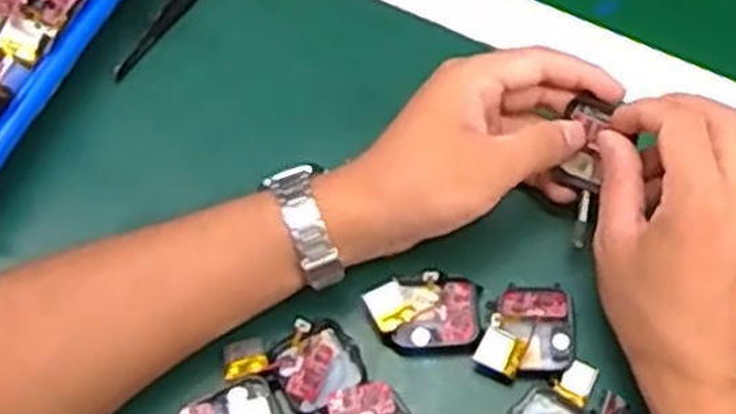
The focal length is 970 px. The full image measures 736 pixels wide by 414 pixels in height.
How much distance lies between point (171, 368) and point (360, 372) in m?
0.085

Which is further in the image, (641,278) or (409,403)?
(409,403)

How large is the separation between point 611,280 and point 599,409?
0.068 metres

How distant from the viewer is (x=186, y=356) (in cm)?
44.3

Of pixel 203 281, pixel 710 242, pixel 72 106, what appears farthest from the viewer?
pixel 72 106

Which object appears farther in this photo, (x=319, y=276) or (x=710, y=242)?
(x=319, y=276)

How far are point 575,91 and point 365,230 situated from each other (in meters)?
0.120

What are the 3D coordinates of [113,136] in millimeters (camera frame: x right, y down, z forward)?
(-134, -38, 525)

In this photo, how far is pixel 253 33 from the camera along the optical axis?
0.554 meters

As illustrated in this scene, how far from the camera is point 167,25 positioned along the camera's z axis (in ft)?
1.790

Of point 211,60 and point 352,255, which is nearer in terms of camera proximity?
point 352,255

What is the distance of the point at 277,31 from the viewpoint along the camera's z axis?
555mm

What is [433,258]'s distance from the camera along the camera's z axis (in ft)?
1.540

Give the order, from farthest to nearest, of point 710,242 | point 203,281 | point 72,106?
point 72,106
point 203,281
point 710,242

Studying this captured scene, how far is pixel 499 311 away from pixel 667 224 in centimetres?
10.2

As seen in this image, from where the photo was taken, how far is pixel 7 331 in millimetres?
405

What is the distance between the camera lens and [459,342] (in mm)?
457

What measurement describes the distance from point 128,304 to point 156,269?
0.73 inches

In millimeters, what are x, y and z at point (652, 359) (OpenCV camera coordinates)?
(119, 64, 398)

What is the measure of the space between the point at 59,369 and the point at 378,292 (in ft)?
0.465

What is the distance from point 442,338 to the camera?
1.500ft

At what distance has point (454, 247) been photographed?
1.559ft

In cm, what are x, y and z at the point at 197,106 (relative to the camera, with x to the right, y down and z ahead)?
(-9.3, -5.5, 53.9)
